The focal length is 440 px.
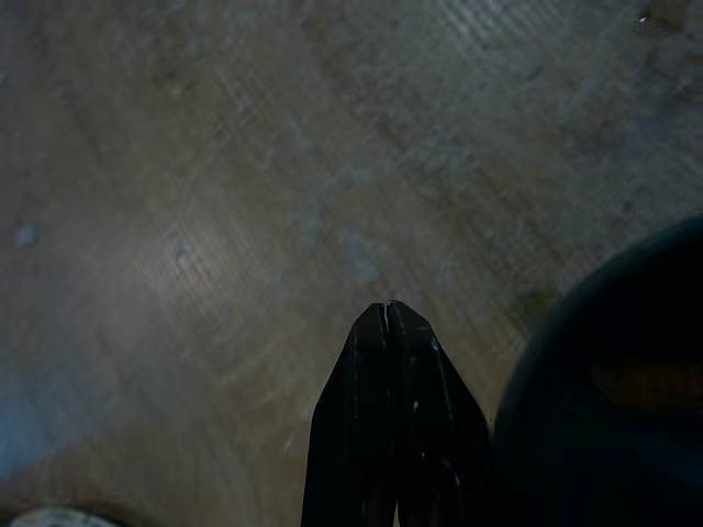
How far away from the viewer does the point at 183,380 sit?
19.3 centimetres

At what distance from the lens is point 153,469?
19.9 cm

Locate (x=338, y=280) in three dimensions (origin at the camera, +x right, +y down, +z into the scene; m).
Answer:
(-0.005, 0.006, 0.168)

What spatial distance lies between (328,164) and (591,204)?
0.092 metres

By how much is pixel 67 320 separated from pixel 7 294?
4.3 centimetres

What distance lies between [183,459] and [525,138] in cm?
19.2

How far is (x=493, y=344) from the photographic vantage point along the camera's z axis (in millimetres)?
149

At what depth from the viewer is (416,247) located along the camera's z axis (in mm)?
157

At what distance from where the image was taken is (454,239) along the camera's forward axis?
0.501 feet

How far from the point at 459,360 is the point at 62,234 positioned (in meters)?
0.196

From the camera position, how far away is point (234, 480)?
0.187 m

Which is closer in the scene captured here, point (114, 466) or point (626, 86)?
point (626, 86)

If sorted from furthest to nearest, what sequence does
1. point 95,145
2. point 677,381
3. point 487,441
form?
point 95,145 > point 677,381 > point 487,441

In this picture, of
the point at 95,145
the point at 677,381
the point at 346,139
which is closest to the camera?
the point at 677,381

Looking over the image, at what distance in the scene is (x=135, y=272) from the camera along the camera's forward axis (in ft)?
0.654

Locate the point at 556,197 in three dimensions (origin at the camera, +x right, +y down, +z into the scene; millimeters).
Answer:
(67, -22, 141)

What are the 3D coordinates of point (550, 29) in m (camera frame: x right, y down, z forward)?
(0.065, -0.076, 0.140)

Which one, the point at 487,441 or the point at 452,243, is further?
the point at 452,243

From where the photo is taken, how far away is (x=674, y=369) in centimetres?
13.1

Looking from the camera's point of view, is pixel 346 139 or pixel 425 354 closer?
pixel 425 354

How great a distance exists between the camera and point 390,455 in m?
0.066

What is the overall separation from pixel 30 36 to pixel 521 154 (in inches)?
9.40

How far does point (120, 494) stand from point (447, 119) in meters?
0.222
